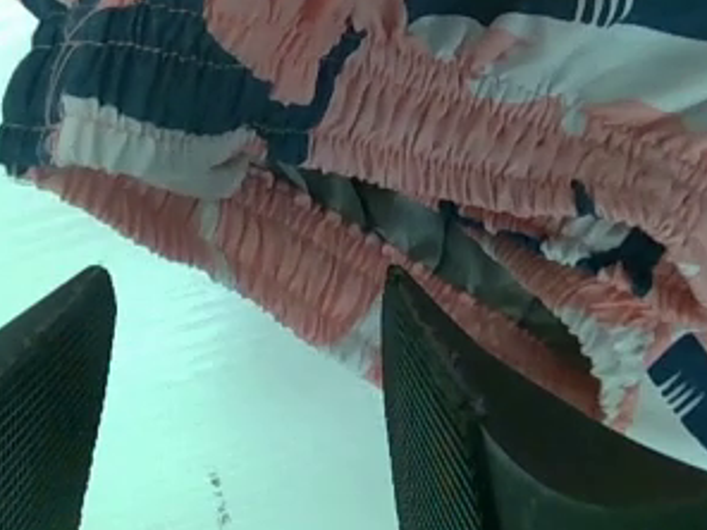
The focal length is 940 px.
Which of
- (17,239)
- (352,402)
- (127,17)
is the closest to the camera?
(127,17)

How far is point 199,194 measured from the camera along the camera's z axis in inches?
6.40

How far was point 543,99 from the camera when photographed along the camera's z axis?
180 mm

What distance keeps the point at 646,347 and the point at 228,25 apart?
11.0 cm

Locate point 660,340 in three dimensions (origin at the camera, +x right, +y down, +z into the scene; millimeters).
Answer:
(63, 15, 202)

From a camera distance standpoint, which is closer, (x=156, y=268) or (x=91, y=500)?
(x=156, y=268)

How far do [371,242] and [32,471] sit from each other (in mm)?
94

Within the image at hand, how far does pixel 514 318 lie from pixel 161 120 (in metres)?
0.090

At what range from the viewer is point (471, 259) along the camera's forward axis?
0.642ft

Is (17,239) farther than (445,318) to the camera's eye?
Yes

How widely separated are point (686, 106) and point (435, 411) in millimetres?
115

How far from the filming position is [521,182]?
0.182m

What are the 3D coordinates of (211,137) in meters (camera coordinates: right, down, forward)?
(-0.024, -0.021, 0.155)

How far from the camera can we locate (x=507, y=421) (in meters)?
0.090

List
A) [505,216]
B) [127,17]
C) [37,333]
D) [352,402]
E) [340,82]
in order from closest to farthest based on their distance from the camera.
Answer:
[37,333], [127,17], [340,82], [505,216], [352,402]

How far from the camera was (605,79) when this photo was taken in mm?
181

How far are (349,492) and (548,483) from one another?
0.685 ft

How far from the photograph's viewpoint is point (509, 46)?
17.4cm

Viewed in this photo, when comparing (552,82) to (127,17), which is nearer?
(127,17)

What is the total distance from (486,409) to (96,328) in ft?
0.210

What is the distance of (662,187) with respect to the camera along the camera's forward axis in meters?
0.186

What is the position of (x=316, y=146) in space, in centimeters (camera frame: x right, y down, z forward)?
(-0.7, -2.2, 17.0)

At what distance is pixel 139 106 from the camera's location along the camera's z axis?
146mm
